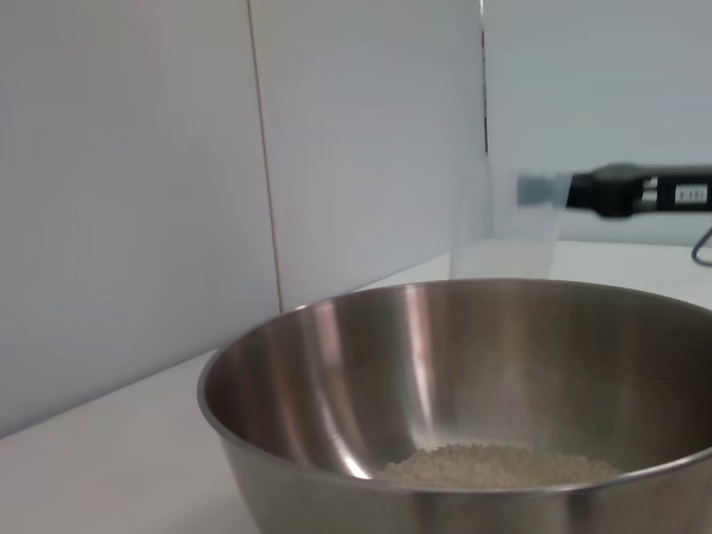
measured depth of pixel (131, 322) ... 533 mm.
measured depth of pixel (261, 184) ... 626 mm.
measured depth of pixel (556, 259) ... 809 mm.
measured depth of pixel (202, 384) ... 274 mm.
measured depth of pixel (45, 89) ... 468 mm.
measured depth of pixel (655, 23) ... 779 mm.
